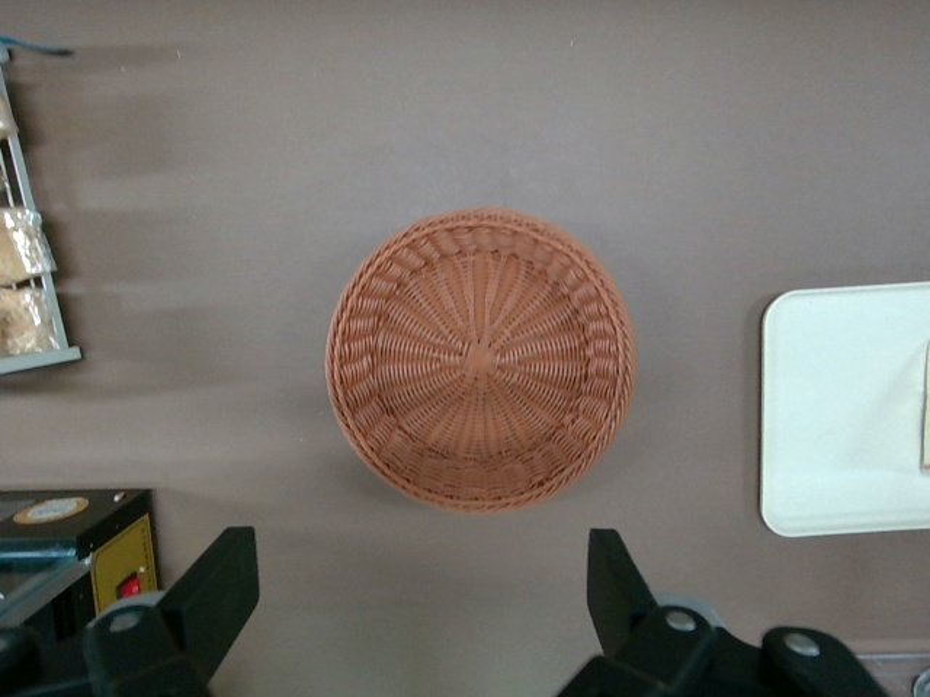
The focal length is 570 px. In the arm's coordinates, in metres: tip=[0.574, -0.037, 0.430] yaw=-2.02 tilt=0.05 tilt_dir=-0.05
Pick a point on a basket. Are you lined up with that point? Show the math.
Basket: pixel (478, 359)
Going straight down, the gripper lands at: (463, 359)
Offset right in the image ~ 0.015 m
Offset up in the image ~ 0.001 m
Image right, in the arm's axes = (cos(yaw), sin(yaw)) = (cos(-2.02), sin(-2.02)) = (-0.434, -0.901)
Image up, in the arm's axes = (-sin(yaw), cos(yaw)) = (0.901, -0.434)
Move = offset right * image right + offset up * image up = 0.015 * (-0.434, -0.901) + 0.001 * (0.901, -0.434) = (-0.006, -0.014) m
New position = tip + move = (0.574, -0.037) + (-0.006, -0.014) = (0.568, -0.051) m
Length of the move = sqrt((-0.006)**2 + (-0.014)**2) = 0.015 m
Lined up (within 0.02 m)? 0.015 < 0.02, so yes
